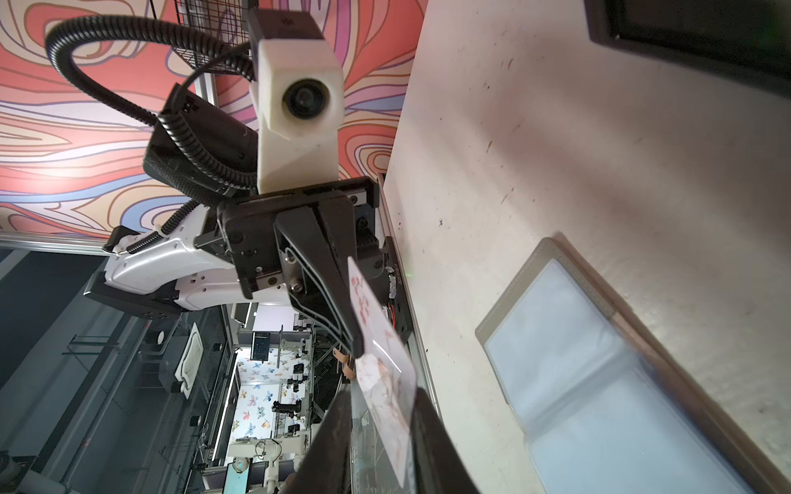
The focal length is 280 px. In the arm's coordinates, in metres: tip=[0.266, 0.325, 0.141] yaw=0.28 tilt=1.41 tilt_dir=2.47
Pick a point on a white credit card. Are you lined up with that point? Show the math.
White credit card: pixel (383, 367)
Where the gripper would land if lowered vertically: (398, 403)
Offset right in the picture ~ -0.003 m
Offset up in the picture ~ 0.011 m
Picture right, in the arm's axes = (cos(yaw), sin(yaw)) = (cos(0.28), sin(0.28)) = (0.961, 0.276)
Picture up, in the arm's axes = (-sin(yaw), cos(yaw)) = (-0.276, 0.961)
Move = offset right * picture right + offset up * picture up = -0.003 * (0.961, 0.276) + 0.011 * (-0.276, 0.961) = (-0.006, 0.010) m
New position = tip + move = (0.266, 0.325) + (-0.006, 0.010) = (0.260, 0.335) m
Distance to move = sqrt((-0.006)**2 + 0.010**2) = 0.012 m
Lined up (within 0.02 m)? 0.012 < 0.02, so yes
